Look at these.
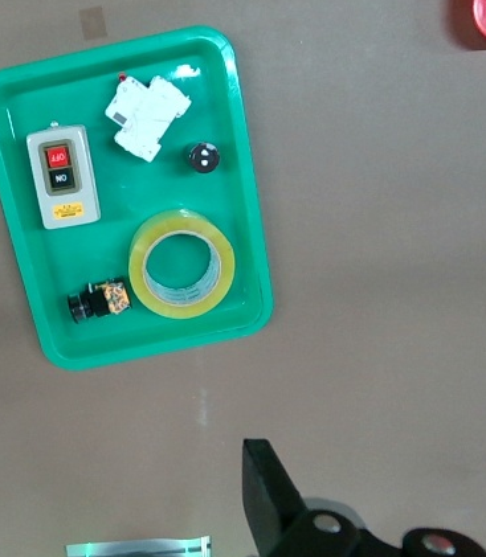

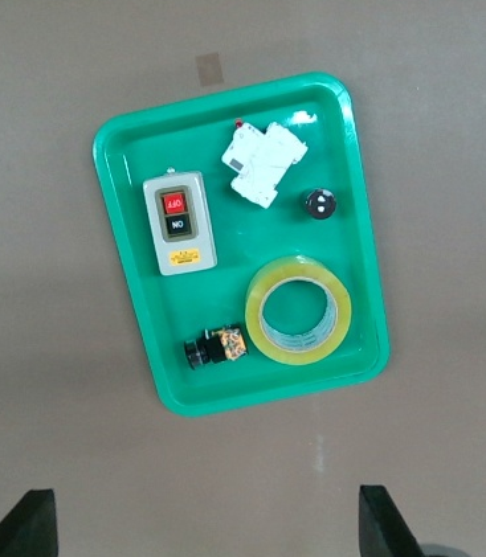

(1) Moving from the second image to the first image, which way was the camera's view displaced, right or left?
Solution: right
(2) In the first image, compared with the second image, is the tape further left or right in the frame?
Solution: left
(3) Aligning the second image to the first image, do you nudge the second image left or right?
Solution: left
